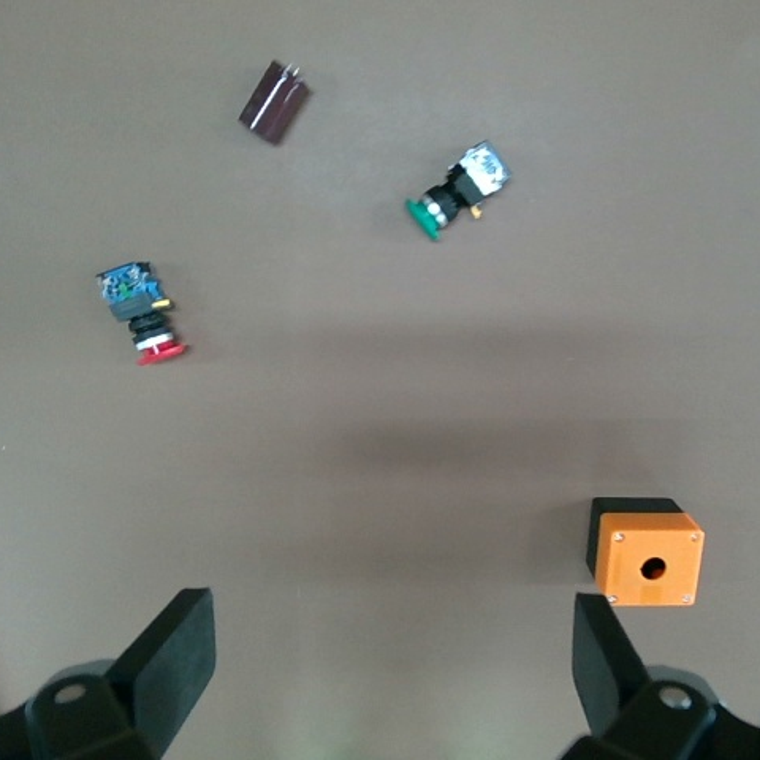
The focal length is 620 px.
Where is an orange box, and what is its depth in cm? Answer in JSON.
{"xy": [648, 553], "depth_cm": 50.5}
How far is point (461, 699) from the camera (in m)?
0.610
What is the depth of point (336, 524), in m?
0.558
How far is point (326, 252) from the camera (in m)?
0.497
